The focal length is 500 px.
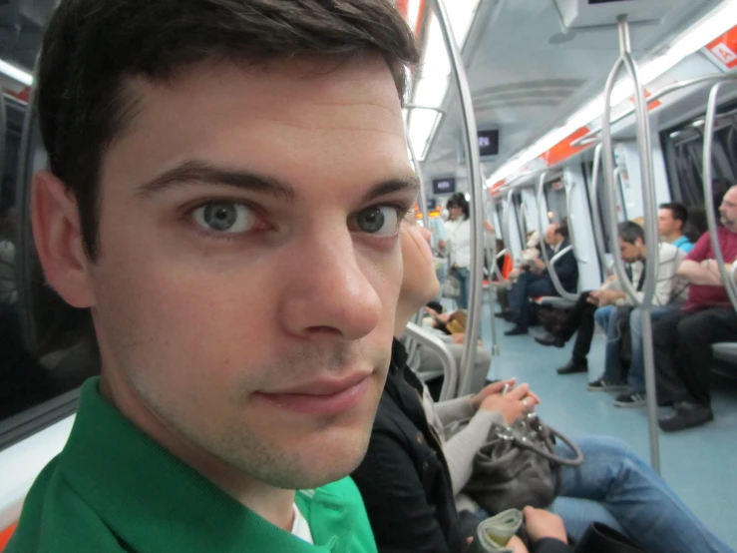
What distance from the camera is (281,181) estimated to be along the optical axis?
0.45m

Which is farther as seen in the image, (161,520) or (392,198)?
(392,198)

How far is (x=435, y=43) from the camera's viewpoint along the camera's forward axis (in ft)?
9.26

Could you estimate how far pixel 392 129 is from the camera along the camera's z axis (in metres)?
0.54

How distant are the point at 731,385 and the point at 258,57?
14.2 feet

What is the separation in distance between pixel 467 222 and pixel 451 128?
1531mm

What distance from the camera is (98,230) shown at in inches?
18.9

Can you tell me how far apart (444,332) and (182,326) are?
320 cm

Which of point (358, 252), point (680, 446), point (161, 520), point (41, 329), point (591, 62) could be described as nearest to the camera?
point (161, 520)

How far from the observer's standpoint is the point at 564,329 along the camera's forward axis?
4.99m

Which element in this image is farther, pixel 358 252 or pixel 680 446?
pixel 680 446

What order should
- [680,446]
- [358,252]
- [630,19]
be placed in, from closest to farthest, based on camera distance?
[358,252], [630,19], [680,446]

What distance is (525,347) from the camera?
17.9 feet

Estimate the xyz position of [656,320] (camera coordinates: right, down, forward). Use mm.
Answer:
(2028, 312, 3496)

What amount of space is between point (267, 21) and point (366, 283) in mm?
254

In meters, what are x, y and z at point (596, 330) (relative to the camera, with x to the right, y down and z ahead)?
(2.72, 0.65, 5.93)

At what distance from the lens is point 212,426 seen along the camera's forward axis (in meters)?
0.45

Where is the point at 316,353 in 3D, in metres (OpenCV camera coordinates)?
(-0.05, 0.07, 0.46)

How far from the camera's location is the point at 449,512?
111 cm

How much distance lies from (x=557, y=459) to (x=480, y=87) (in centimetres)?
390

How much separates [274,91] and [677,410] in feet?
11.2

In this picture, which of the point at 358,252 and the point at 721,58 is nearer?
the point at 358,252

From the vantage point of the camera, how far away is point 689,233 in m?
4.62
